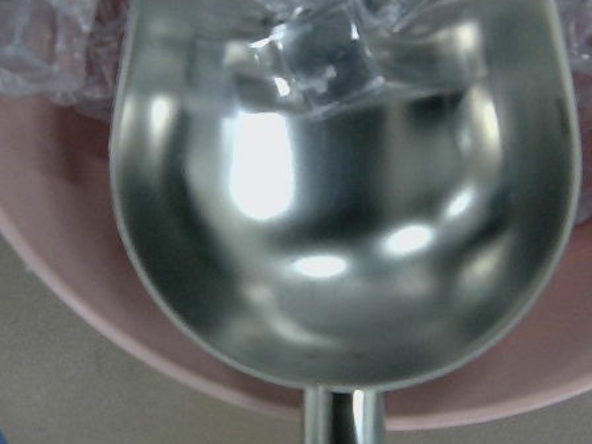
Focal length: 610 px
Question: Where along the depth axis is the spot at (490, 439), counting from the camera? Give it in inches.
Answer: The range from the camera to the spot at (490, 439) is 9.9 in.

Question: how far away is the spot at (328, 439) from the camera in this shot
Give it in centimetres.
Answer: The spot at (328, 439) is at a depth of 12.4 cm.

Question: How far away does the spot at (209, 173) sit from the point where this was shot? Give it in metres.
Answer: The estimated depth of the spot at (209, 173) from the camera is 0.137 m.

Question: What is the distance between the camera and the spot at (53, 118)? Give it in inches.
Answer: Relative to the camera, the spot at (53, 118) sits at a depth of 6.2 in.

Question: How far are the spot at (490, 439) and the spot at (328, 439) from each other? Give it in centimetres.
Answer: Between the spot at (490, 439) and the spot at (328, 439), the distance is 15.3 cm.

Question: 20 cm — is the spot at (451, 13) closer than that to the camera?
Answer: yes

